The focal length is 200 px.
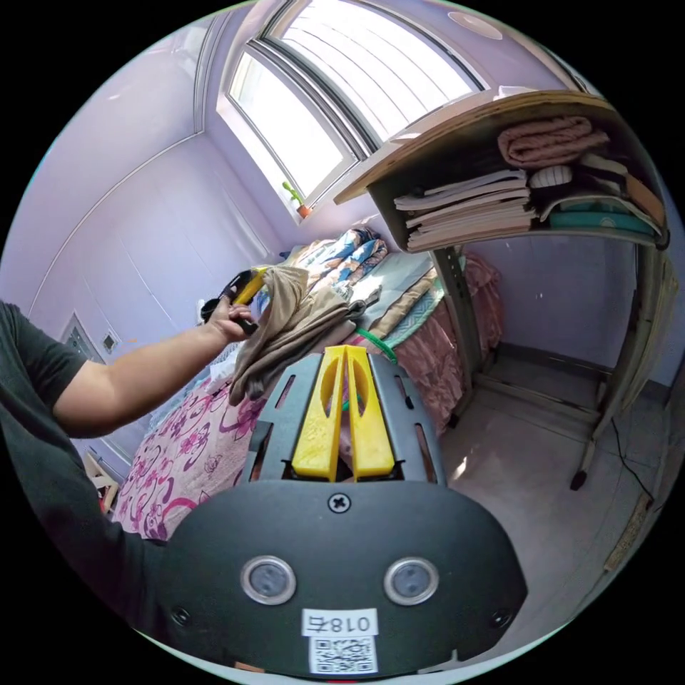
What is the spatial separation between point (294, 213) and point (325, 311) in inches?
55.37

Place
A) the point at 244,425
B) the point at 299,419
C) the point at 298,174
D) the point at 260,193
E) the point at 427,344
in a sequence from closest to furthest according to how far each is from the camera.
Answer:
the point at 299,419
the point at 244,425
the point at 427,344
the point at 298,174
the point at 260,193

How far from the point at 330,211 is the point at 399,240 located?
96.1 centimetres

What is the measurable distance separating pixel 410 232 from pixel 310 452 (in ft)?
1.621

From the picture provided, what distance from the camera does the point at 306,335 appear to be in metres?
0.518

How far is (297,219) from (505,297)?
1.577 metres

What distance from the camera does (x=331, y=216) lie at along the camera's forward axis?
1.135 meters

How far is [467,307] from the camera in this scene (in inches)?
24.93

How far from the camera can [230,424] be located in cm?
48.7

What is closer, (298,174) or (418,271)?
(418,271)

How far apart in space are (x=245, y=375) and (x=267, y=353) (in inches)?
3.28

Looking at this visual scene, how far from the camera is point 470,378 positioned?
2.432 ft

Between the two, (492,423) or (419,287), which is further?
(492,423)

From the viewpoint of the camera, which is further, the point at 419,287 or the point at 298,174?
the point at 298,174

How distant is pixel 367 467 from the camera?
6.0 centimetres

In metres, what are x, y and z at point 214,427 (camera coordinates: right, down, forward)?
(-0.420, 0.249, 0.541)

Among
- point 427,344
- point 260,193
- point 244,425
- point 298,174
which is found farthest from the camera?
point 260,193

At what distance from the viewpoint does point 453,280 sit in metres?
0.566

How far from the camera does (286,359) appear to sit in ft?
1.697

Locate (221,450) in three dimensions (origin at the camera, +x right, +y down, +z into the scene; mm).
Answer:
(-311, 254, 414)

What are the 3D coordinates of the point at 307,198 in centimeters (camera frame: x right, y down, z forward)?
(-26.4, -105.3, 116.4)

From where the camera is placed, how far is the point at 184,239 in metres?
1.377

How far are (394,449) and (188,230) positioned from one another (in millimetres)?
2321
